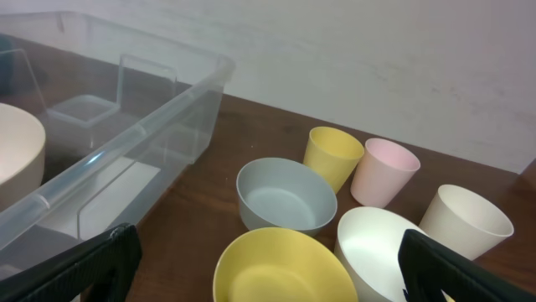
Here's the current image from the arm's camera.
(1) To come at the yellow cup seen at (339, 158) from its side facing away from the gripper, should you approach it from its left or right, in the camera's view?
(A) right
(B) left
Solution: A
(2) Looking at this photo's reflection in a mirror, which side of the picture is the pink cup seen at (388, 166) on, left or right?
(A) right
(B) left
Solution: B
